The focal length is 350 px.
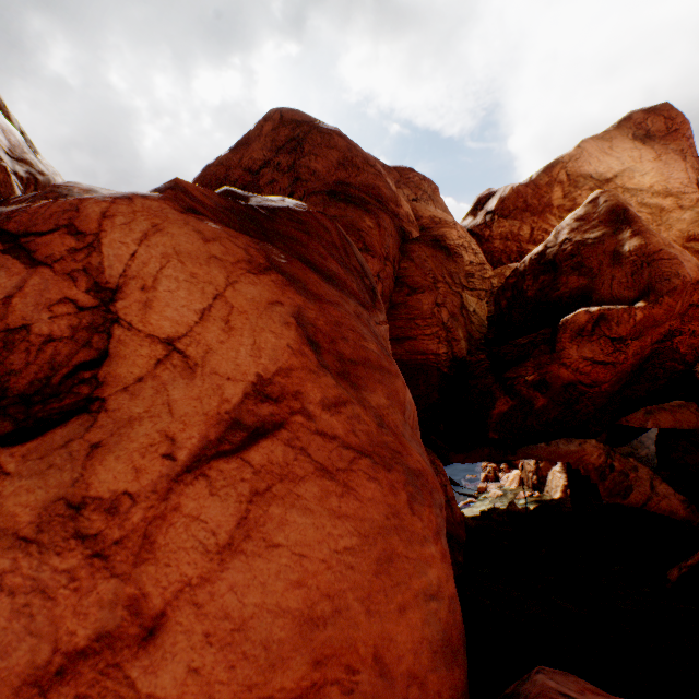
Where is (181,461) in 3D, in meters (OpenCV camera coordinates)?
(-2.86, 1.91, 5.96)

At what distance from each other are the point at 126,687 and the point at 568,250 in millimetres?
22766

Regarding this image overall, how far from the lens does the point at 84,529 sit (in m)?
4.95

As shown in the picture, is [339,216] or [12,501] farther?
[339,216]

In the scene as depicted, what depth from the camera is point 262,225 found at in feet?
37.0

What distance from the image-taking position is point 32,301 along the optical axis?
7.00 meters

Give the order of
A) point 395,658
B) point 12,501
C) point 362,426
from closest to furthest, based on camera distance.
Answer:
point 12,501
point 395,658
point 362,426

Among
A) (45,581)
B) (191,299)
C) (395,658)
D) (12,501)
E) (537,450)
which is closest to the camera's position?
(45,581)

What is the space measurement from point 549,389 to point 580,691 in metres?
12.7

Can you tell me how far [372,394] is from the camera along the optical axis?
922 centimetres

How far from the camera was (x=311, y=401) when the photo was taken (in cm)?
759

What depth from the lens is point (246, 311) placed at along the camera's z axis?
798 cm

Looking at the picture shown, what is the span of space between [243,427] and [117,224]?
219 inches

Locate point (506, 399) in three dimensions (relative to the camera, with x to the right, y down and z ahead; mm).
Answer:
(8191, 2597, 18266)

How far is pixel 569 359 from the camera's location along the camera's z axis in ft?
53.5

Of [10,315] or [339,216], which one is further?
[339,216]

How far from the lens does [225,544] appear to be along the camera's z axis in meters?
5.53

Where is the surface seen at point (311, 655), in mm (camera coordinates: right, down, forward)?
(-600, 4876, 5562)

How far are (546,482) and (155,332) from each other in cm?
5171

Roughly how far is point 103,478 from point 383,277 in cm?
1847

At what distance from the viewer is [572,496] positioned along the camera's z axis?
21312mm

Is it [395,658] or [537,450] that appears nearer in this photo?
[395,658]

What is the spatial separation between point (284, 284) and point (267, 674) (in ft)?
24.6
